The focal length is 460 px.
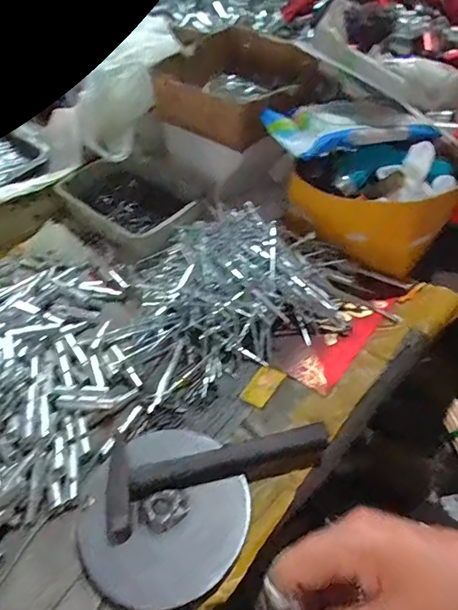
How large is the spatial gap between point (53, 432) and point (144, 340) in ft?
0.40

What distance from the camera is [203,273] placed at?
1.509 feet

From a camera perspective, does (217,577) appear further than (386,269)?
No

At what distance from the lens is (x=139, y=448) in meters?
0.38

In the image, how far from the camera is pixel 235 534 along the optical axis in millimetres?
331

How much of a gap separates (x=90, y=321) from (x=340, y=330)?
0.854ft

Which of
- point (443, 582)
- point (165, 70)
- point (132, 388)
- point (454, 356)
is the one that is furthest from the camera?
point (454, 356)

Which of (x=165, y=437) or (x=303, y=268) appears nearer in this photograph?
(x=165, y=437)

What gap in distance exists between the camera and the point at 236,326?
17.71 inches

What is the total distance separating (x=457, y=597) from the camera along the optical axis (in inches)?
9.49

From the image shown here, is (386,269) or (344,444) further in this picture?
(386,269)

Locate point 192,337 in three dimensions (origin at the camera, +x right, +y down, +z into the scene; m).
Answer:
(-0.036, 0.033, 0.456)

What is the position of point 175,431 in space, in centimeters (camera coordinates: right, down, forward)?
(-4.5, 10.8, 38.9)

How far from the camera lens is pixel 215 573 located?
12.39 inches

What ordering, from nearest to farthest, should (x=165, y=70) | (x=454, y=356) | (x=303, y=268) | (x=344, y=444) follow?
(x=344, y=444)
(x=303, y=268)
(x=165, y=70)
(x=454, y=356)

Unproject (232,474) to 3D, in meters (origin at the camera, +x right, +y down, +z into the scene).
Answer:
(0.003, 0.133, 0.357)

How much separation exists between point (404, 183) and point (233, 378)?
267mm

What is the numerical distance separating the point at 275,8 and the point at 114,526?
0.91m

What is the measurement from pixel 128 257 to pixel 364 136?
0.29m

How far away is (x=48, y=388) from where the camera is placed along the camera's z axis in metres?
0.41

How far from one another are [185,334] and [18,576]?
0.771ft

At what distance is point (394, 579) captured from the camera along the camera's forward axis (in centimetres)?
24.7

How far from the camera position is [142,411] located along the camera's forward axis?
407 millimetres
